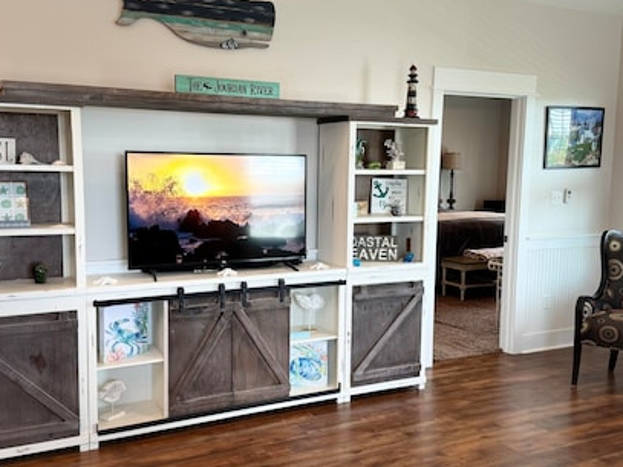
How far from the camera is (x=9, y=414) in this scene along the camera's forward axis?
3.23 metres

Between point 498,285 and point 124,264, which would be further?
point 498,285

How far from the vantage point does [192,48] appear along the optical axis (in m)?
3.87

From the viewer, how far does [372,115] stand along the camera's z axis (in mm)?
4104

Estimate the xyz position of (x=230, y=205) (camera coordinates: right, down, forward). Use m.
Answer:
(-0.49, -0.16, 3.95)

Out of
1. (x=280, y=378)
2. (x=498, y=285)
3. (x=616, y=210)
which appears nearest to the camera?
(x=280, y=378)

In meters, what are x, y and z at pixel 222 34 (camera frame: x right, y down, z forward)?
(-0.53, -1.18, 3.94)

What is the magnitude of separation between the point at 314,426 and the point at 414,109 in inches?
82.6

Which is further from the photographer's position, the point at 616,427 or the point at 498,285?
the point at 498,285

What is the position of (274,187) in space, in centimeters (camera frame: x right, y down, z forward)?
(-23, -28, 409)

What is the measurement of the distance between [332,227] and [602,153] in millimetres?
2772

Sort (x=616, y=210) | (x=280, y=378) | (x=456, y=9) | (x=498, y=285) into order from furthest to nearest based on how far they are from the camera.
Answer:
(x=498, y=285), (x=616, y=210), (x=456, y=9), (x=280, y=378)

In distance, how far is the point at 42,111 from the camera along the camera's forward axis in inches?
136

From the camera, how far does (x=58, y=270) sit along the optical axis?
3.67m

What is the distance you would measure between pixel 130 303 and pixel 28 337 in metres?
0.53

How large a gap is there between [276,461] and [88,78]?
2280 mm

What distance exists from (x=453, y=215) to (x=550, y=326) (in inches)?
122

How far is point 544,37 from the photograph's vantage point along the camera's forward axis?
5.21 metres

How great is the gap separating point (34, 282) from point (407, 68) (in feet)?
9.23

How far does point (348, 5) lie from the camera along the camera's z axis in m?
4.35

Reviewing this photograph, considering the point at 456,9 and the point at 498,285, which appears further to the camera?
the point at 498,285

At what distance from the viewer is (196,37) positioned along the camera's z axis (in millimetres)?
3867

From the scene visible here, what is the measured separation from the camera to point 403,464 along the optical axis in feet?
10.9
